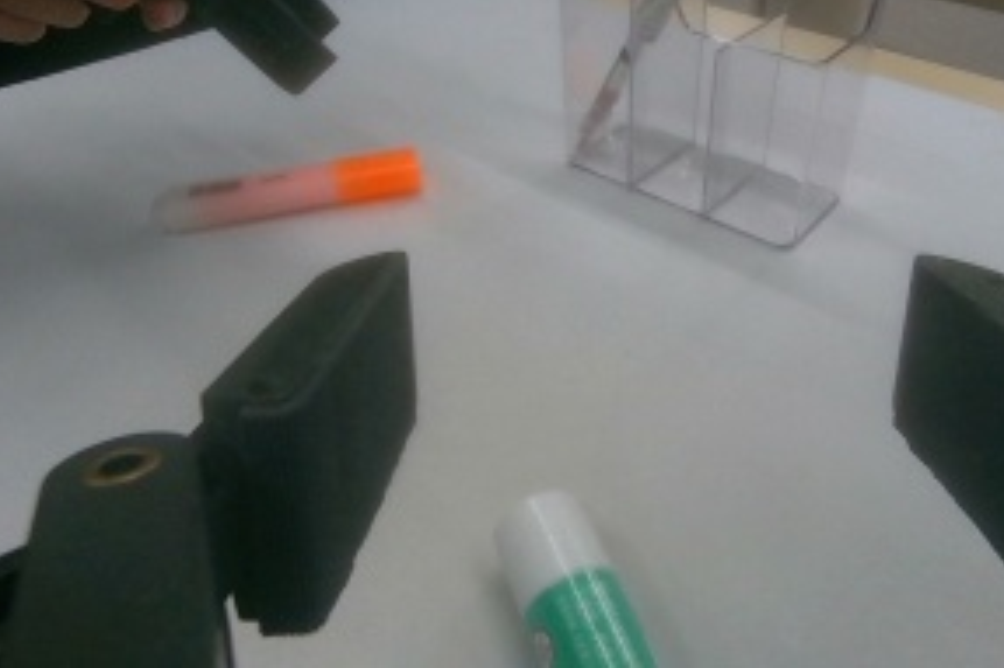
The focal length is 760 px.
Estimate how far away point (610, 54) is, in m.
0.336
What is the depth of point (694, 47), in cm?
30.6
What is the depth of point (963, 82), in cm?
52.1
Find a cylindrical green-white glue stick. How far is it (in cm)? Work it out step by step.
Location: (575, 599)
Edges: (518, 608), (613, 572)
Size in the image = √((613 - 518)² + (608 - 572)²) = 102 px
Physical size ≈ 2.5 cm
Distance from the camera = focal length × physical size / size in the image = 760 × 2.5 / 102 = 18.6 cm
